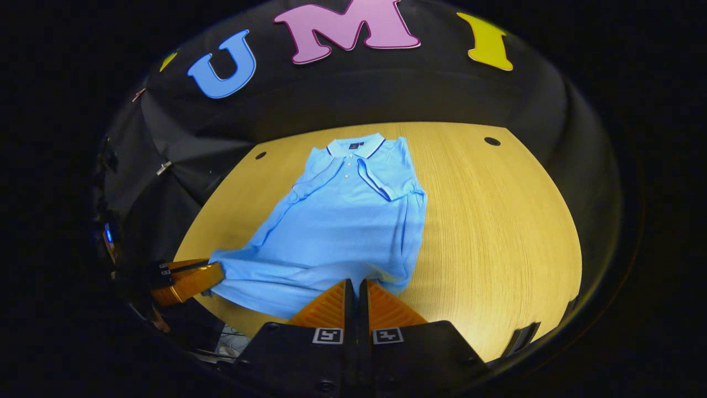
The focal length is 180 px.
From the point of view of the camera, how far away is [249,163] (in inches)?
24.94

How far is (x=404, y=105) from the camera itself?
487 mm

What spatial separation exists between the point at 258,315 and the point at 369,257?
22.7cm

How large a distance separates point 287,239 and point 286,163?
13.00 inches

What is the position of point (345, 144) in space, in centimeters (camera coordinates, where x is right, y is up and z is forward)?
(-2.9, 20.9, 52.6)

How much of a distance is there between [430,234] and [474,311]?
0.162 m

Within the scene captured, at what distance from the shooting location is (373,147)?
0.474 metres

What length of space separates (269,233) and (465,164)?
483 millimetres

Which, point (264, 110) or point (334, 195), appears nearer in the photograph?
point (334, 195)

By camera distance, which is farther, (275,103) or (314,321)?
(275,103)

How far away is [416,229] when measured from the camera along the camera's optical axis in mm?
276

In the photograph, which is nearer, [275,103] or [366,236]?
[366,236]

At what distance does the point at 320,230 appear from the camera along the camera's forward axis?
12.43 inches

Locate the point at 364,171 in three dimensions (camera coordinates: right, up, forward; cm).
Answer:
(2.2, 8.5, 40.4)

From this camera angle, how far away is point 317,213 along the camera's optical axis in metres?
0.345

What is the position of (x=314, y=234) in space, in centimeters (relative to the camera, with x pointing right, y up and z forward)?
(-7.3, -6.4, 31.2)

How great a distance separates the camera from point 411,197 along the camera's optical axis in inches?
12.56

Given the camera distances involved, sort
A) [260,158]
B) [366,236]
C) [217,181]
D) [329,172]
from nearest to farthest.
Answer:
1. [366,236]
2. [329,172]
3. [260,158]
4. [217,181]

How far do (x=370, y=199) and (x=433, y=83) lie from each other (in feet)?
1.485

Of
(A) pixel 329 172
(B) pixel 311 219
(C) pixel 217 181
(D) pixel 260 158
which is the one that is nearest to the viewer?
(B) pixel 311 219

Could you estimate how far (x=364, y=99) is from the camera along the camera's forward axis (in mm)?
484

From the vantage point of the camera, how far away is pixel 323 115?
56.7 centimetres

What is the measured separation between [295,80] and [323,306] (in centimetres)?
62.1
